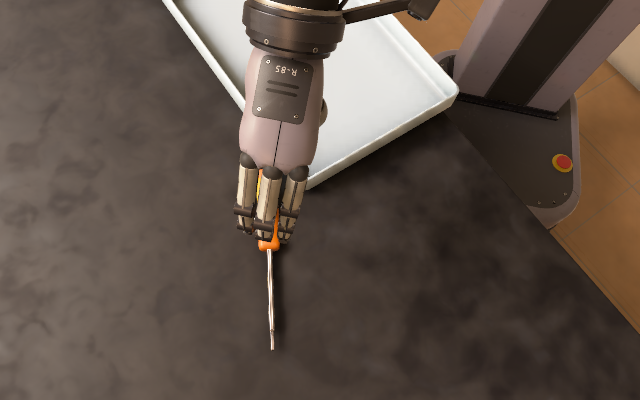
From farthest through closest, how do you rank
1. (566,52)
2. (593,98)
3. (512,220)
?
(593,98)
(566,52)
(512,220)

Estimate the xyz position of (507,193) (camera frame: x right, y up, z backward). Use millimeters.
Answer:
(199, 7, -520)

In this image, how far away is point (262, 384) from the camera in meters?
0.422

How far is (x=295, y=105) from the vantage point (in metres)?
0.316

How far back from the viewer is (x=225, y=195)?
48.9cm

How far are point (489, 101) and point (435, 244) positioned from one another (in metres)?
0.793

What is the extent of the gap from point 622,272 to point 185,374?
127.8cm

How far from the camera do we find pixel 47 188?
475 mm

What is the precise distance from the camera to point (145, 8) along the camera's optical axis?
0.574 m

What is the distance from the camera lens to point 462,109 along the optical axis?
3.834ft

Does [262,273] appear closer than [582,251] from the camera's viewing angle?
Yes

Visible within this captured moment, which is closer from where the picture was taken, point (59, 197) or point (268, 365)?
point (268, 365)

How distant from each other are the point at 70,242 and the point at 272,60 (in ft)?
0.910

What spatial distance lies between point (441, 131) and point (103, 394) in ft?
1.367

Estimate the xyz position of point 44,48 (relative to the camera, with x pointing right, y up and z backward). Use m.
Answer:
(-0.302, 0.166, -0.539)

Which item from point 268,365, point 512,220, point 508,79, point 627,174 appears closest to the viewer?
point 268,365

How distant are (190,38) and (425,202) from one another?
0.318 meters

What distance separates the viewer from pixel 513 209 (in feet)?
1.683

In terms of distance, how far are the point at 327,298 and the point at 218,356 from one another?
0.359ft

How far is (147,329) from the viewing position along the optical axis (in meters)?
0.431

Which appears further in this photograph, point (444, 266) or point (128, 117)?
point (128, 117)

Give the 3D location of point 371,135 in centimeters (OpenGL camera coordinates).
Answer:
(5.6, 7.0, -53.0)

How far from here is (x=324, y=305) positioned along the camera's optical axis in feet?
1.490
